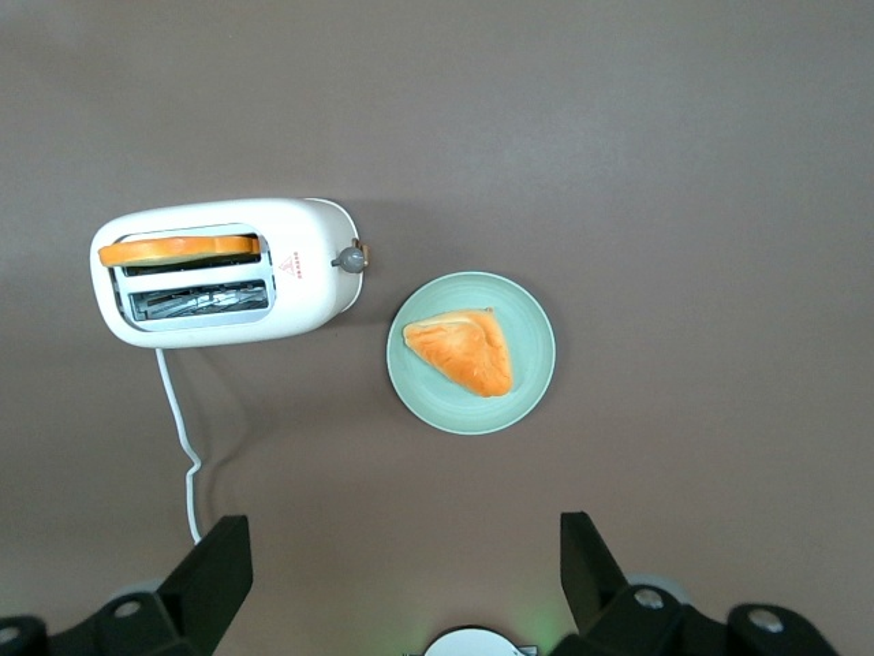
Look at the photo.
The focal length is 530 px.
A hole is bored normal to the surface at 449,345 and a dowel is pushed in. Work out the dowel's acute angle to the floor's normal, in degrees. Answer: 15 degrees
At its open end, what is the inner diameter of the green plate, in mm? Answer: 186 millimetres
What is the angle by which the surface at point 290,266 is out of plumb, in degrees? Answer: 88 degrees
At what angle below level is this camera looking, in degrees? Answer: 79 degrees
